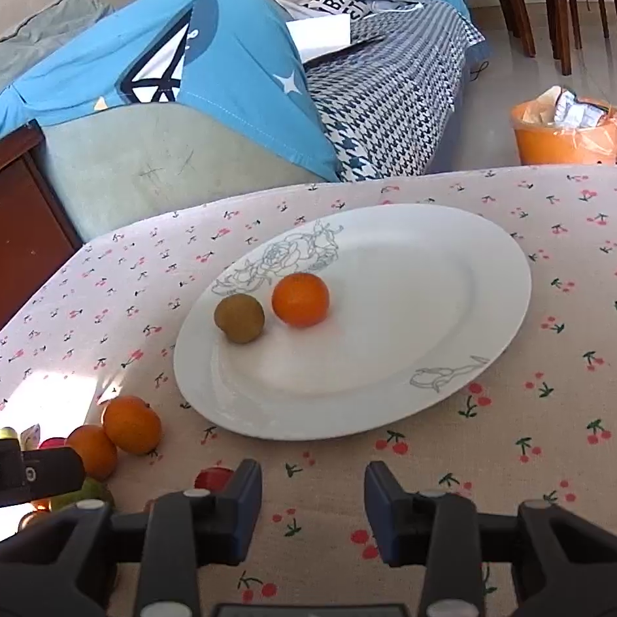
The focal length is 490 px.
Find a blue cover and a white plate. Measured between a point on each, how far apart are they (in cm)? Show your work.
Blue cover: at (204, 42), depth ≈ 34.5 cm
White plate: at (429, 287), depth ≈ 26.8 cm
Gap in the image plane ≈ 27.7 cm
Depth gap = 34.5 - 26.8 = 7.7 cm
Total distance = sqrt(gap in the image plane^2 + depth gap^2) = sqrt(27.7^2 + 7.7^2) = 28.8 cm
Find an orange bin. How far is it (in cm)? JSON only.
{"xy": [542, 146], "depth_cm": 63.8}
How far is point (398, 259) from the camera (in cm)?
30.0
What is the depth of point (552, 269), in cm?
25.3
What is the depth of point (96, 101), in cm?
40.8
